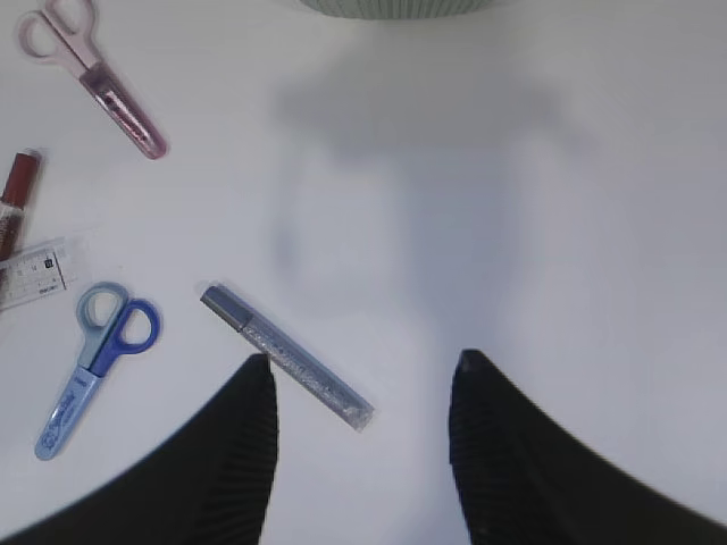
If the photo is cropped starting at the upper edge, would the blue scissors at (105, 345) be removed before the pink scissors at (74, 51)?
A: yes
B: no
B
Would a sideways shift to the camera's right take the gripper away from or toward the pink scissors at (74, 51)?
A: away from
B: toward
A
